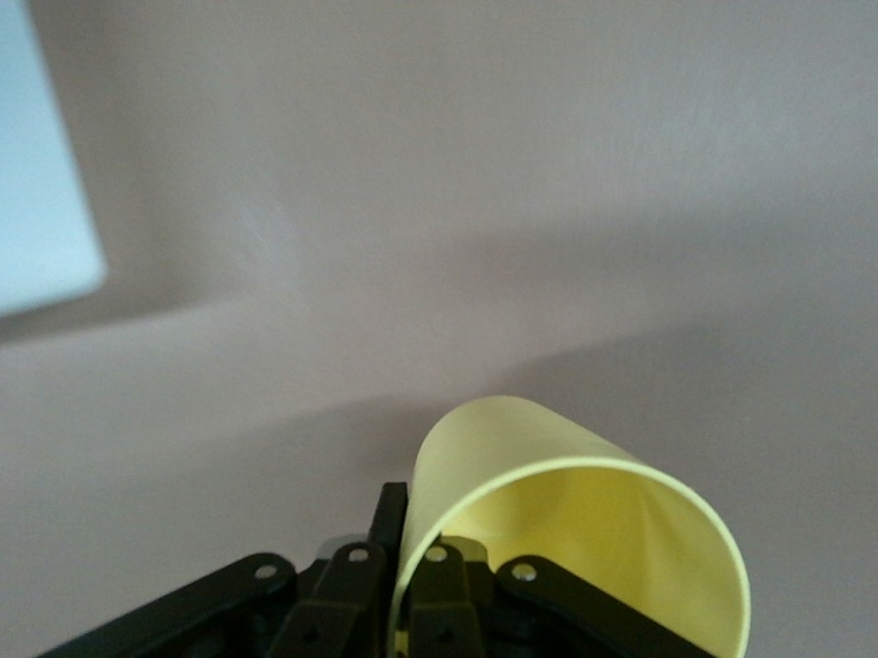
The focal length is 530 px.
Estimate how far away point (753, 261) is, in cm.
25.3
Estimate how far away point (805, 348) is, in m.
0.26
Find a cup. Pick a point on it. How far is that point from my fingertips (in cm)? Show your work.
Where the fingertips would meet: at (409, 535), depth ≈ 16.4 cm
Cup: at (576, 521), depth ≈ 18.7 cm
Ahead = object depth − fingertip depth = 18.7 − 16.4 = 2.3 cm
Right of the fingertips ≈ 5.8 cm
Down from the fingertips ≈ 0.4 cm
Distance = √(ahead² + right² + down²) = √(2.3² + 5.8² + 0.4²) = 6.3 cm
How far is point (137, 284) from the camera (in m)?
0.24
